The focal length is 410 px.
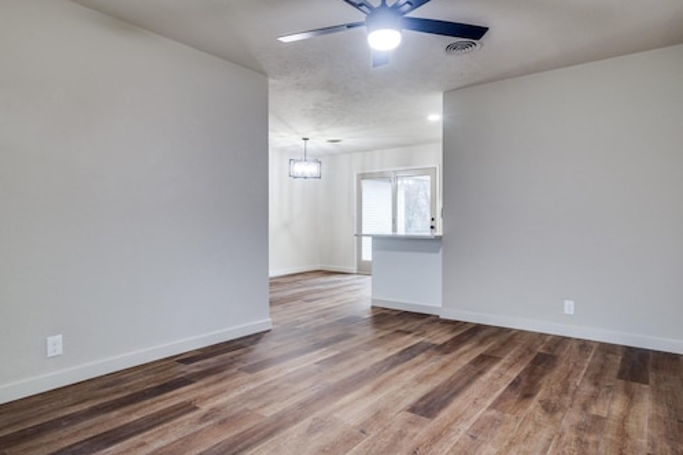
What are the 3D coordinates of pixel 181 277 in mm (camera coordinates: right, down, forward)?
(-1286, 404, 3399)

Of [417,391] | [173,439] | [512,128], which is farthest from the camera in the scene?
[512,128]

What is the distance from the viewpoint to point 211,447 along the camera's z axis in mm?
1999

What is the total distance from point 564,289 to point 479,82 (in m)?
2.20

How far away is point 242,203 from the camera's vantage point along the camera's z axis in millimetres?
3863

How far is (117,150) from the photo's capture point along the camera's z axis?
3005 mm

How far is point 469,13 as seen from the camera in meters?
2.72

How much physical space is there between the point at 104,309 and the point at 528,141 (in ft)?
12.6

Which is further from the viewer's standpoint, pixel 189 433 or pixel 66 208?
pixel 66 208

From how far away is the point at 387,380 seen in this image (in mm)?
2747

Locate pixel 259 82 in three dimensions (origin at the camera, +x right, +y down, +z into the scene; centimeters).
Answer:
(-78, -141, 400)

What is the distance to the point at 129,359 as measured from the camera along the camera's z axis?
10.1 ft

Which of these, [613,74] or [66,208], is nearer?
[66,208]

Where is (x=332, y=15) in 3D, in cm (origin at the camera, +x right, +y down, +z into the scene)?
(-6, -147, 281)

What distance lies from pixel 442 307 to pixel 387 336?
974mm

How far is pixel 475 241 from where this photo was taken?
419 cm

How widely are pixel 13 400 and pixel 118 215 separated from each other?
49.3 inches

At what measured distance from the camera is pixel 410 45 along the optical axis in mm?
3260

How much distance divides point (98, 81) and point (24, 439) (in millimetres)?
2196

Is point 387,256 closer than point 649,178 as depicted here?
No

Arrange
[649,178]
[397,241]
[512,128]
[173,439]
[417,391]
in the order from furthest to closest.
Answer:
[397,241]
[512,128]
[649,178]
[417,391]
[173,439]

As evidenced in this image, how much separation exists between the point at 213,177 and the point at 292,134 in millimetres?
3184

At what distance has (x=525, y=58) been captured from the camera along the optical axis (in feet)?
11.3
